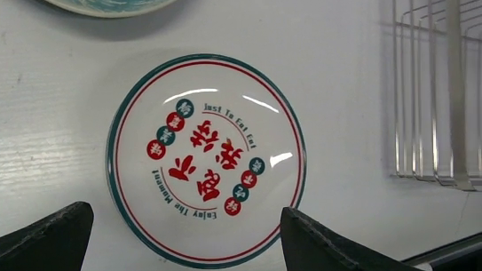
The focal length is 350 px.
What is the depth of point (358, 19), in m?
0.439
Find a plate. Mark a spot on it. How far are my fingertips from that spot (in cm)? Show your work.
Where the fingertips would meet: at (183, 213), depth ≈ 14.9 cm
Plate: at (207, 162), depth ≈ 34.5 cm
Ahead = object depth - fingertip depth = 34.5 - 14.9 = 19.6 cm
Right of the fingertips ≈ 1.5 cm
Down from the fingertips ≈ -2.8 cm
Straight-line distance = sqrt(ahead^2 + right^2 + down^2) = sqrt(19.6^2 + 1.5^2 + (-2.8)^2) = 19.9 cm
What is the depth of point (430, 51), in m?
0.483
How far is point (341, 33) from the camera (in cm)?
42.9
